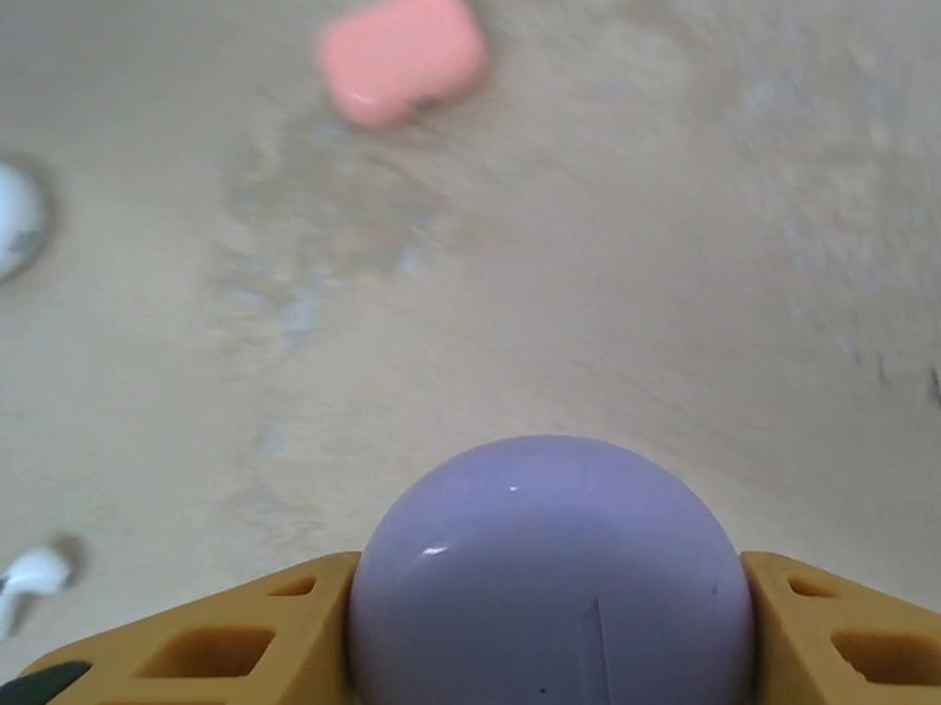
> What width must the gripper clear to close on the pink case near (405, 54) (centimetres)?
About 5.8cm
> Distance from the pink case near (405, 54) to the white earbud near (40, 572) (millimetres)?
About 211mm
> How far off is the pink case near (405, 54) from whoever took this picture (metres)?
About 0.244m
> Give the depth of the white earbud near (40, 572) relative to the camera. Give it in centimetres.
About 21.6cm
